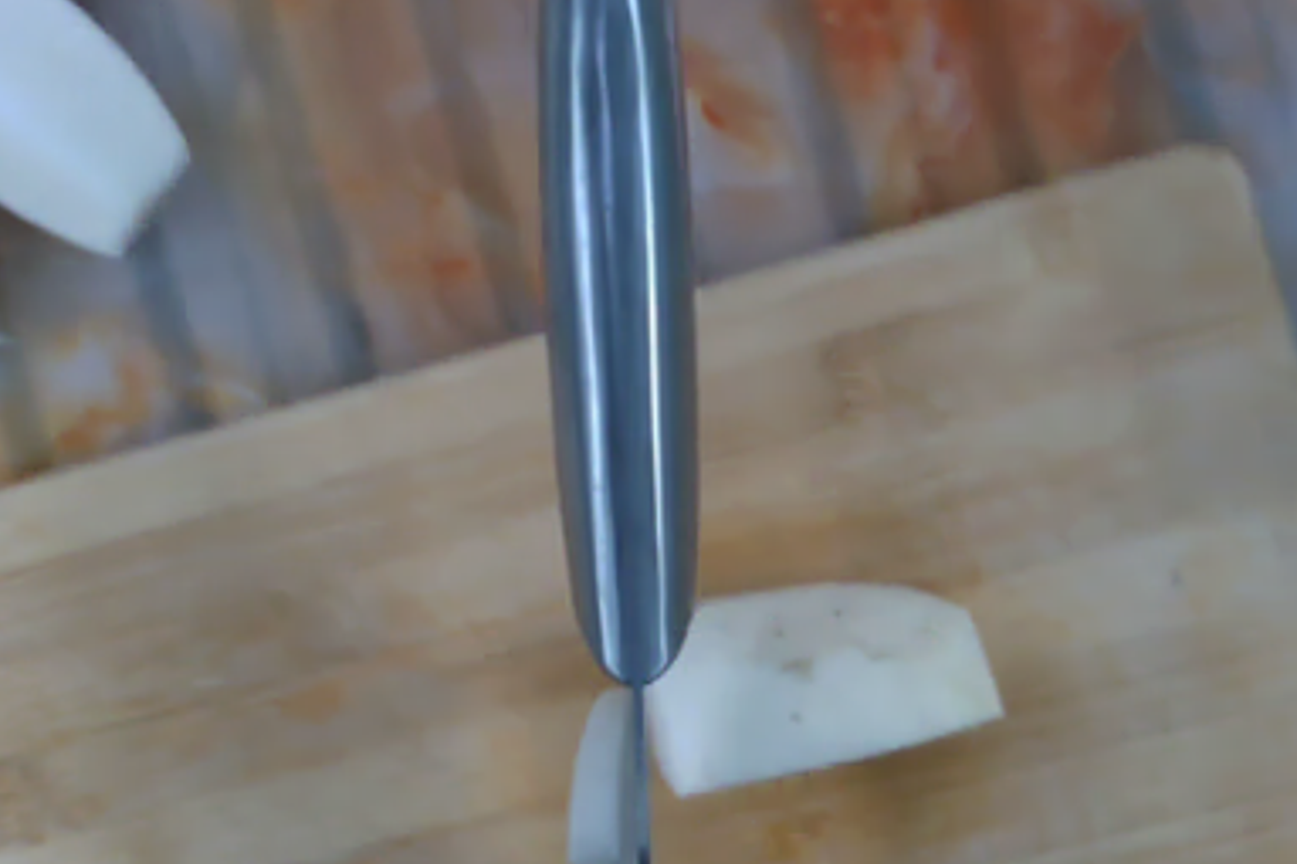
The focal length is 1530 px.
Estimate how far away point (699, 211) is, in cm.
35.3
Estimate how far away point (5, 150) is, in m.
0.336
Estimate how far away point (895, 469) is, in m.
0.337
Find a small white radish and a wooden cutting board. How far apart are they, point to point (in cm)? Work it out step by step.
Small white radish: pixel (831, 672), depth ≈ 31.4 cm
Wooden cutting board: pixel (215, 682), depth ≈ 34.4 cm
Gap across the image ≈ 13.5 cm
Depth gap = 34.4 − 31.4 = 3.0 cm
Distance = √(gap across the image² + depth gap²) = √(13.5² + 3.0²) = 13.8 cm
